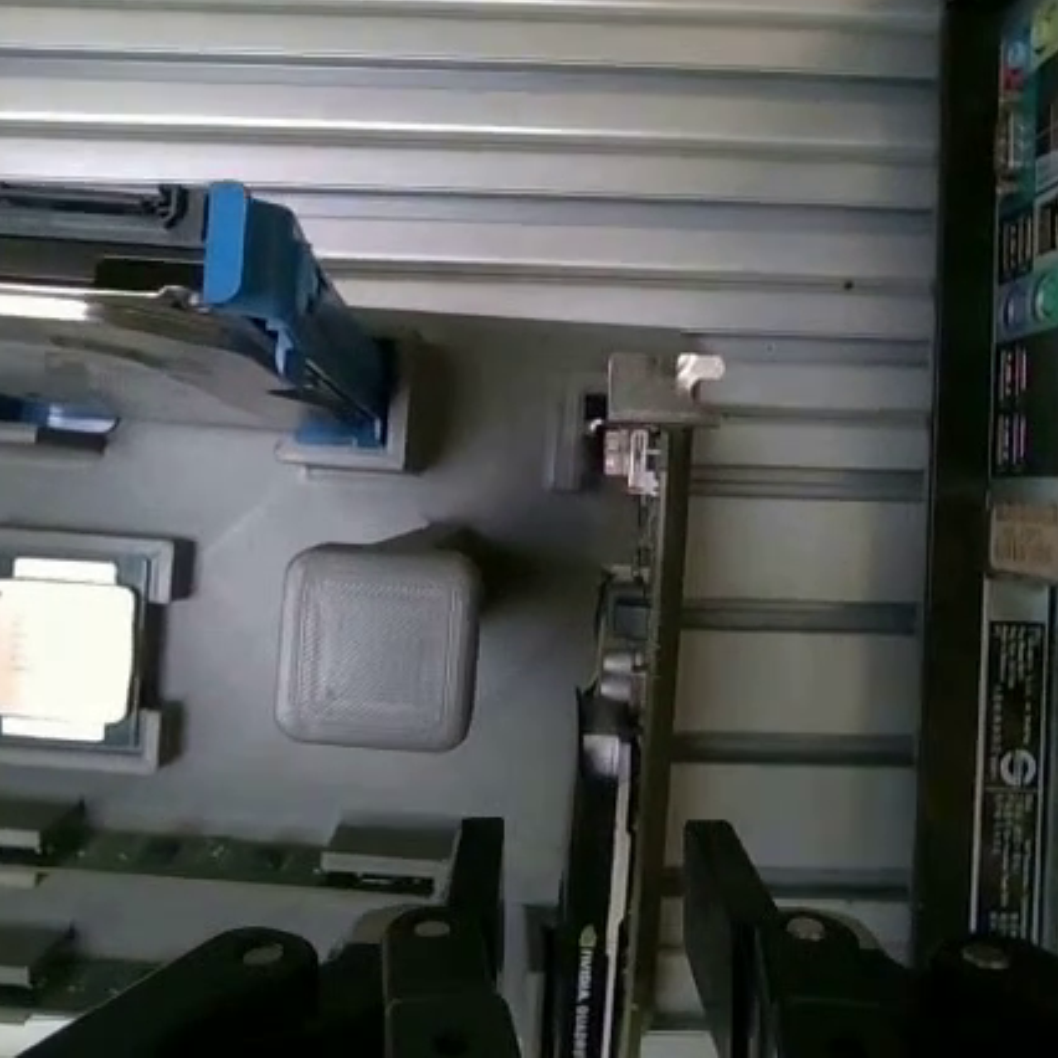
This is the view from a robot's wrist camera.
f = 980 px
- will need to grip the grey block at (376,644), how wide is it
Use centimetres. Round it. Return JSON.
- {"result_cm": 3}
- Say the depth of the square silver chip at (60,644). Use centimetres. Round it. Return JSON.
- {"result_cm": 27}
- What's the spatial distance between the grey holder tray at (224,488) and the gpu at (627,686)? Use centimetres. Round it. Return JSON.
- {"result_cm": 14}
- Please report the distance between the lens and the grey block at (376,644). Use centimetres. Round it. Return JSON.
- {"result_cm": 14}
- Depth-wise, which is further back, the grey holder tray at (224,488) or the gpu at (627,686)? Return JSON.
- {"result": "grey holder tray"}
